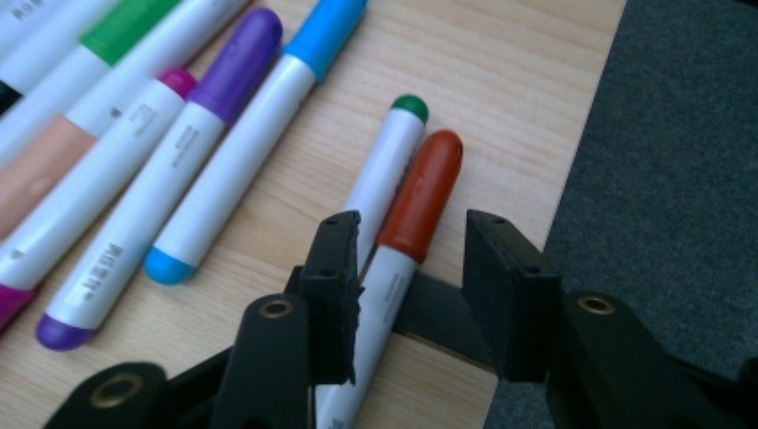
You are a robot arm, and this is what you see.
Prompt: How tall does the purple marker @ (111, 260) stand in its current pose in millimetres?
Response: 16

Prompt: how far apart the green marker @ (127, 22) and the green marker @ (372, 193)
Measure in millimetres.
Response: 112

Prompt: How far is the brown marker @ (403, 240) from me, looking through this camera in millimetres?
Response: 129

